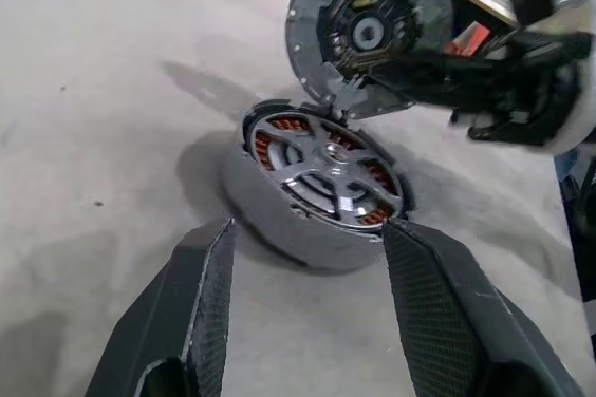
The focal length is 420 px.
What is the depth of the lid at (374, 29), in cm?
22.7
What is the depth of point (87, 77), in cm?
21.2
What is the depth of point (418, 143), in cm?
32.9
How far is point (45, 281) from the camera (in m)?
0.129
